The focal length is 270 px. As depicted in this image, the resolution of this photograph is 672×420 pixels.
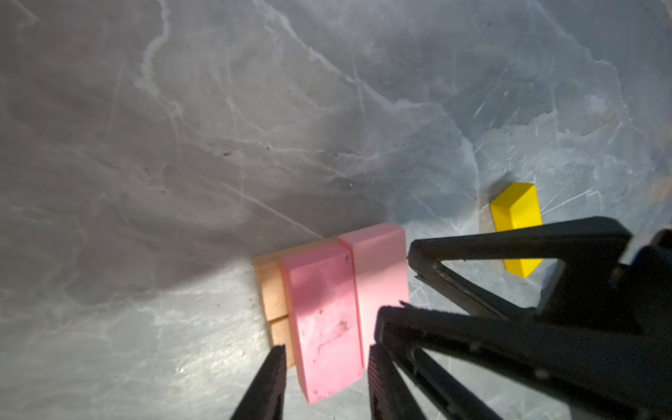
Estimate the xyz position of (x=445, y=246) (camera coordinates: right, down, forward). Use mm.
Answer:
(52, 16, 129)

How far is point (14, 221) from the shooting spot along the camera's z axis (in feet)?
0.287

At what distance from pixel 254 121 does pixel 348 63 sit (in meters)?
0.055

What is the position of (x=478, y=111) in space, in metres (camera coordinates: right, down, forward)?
(0.094, -0.061, 0.178)

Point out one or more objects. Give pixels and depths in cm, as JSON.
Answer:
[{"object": "bench", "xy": [163, 141], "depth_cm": 10.3}, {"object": "darker pink bar", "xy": [323, 317], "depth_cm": 11.4}]

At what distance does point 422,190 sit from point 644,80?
299 mm

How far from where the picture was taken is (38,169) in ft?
0.289

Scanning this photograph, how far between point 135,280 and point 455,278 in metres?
0.144

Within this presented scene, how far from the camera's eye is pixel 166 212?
107mm

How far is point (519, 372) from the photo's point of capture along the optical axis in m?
0.070

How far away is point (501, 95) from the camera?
0.186m

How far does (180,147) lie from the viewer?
0.106 m

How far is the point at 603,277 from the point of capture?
4.18 inches

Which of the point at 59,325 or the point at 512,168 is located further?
the point at 512,168

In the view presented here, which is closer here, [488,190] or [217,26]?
[217,26]

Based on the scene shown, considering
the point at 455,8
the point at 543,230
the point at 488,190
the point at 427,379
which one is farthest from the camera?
the point at 488,190

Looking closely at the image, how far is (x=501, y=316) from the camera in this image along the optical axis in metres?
0.128

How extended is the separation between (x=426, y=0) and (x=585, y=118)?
0.634ft
